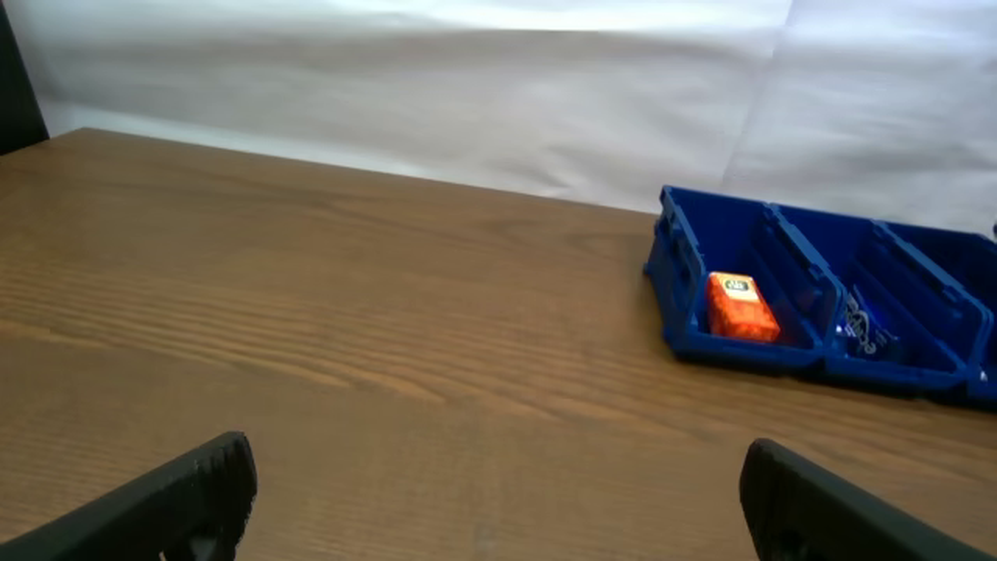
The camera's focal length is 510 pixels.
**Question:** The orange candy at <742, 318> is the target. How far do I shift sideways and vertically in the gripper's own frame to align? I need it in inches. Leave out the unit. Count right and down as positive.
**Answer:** [6.7, 4.5]

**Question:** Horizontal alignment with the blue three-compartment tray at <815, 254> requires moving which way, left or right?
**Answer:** right

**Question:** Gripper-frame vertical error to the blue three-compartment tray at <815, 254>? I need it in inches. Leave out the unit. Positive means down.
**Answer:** 2.9

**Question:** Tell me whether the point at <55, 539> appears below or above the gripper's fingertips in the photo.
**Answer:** below

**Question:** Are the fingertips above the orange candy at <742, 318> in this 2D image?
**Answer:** no

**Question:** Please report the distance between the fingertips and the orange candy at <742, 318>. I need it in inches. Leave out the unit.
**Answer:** 12.9

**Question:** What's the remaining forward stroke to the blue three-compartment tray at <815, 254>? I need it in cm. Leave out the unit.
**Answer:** 28.7

